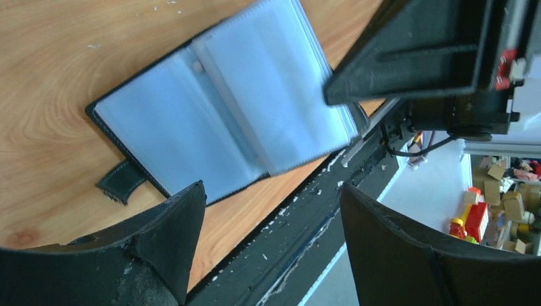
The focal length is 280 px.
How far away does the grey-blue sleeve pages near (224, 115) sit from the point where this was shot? about 17.0 cm
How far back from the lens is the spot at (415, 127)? about 48.1 cm
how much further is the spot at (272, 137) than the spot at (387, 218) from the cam about 7.5 cm
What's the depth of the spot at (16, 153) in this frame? about 15.7 cm
